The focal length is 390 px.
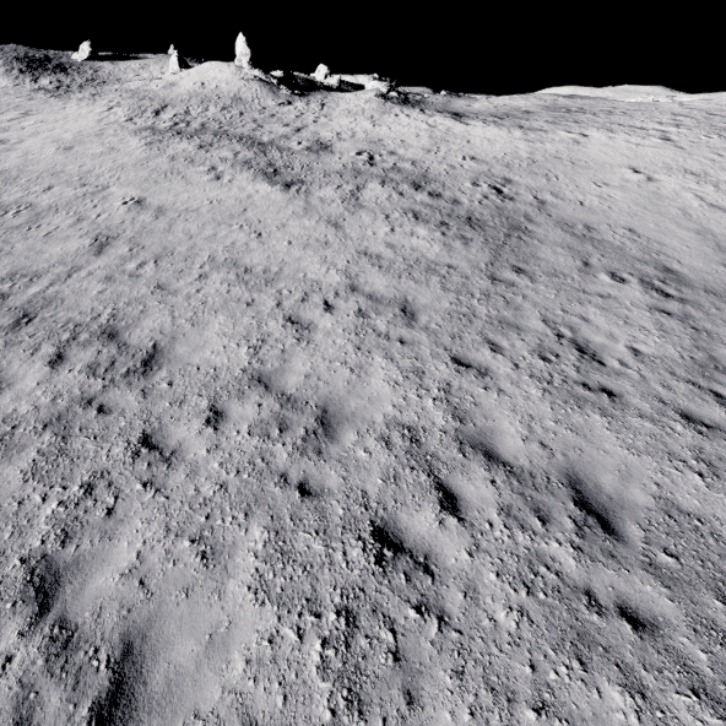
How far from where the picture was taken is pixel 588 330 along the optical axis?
29.6 ft

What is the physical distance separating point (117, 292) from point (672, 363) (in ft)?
44.0

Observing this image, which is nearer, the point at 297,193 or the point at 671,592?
the point at 671,592

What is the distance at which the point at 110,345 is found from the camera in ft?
28.6

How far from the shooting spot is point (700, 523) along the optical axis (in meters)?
5.19

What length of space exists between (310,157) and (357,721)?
2282cm

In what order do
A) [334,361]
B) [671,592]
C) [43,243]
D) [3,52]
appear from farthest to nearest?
[3,52], [43,243], [334,361], [671,592]

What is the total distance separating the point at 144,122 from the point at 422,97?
90.2 ft

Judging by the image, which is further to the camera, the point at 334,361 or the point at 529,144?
the point at 529,144

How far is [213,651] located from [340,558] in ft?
5.09

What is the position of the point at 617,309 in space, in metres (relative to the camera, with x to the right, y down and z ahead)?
(6.43, -1.36, 9.71)

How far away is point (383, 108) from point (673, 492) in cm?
3800

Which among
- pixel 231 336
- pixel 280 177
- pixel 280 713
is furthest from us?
pixel 280 177

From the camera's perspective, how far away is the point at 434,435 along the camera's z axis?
6.49 meters

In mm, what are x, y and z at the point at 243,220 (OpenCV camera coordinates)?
(-4410, -5313, 14526)

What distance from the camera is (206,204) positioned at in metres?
15.8

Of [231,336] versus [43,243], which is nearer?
[231,336]

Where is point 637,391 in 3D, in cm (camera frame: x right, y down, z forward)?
(520, 54, 731)

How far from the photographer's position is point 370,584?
461 centimetres

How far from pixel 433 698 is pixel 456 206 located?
15312mm

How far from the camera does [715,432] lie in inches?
255

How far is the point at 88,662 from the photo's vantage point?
13.4 ft

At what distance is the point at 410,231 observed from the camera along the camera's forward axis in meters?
13.6
